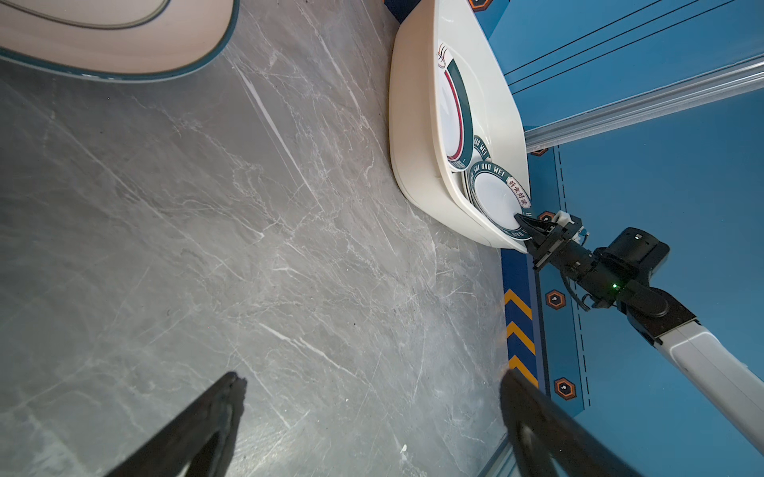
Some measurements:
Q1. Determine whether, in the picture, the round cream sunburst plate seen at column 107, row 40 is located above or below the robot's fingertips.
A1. The round cream sunburst plate seen at column 107, row 40 appears above the robot's fingertips in the picture.

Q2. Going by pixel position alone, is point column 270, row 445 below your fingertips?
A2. Yes.

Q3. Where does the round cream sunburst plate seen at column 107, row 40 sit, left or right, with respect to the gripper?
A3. For the round cream sunburst plate seen at column 107, row 40, it's left.

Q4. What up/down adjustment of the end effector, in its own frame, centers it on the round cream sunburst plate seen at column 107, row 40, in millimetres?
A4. For the arm to point straight at the round cream sunburst plate seen at column 107, row 40, its up/down shift in the gripper frame is 113 mm up.

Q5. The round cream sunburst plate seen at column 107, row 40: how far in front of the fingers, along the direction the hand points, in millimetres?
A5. Still 133 mm.

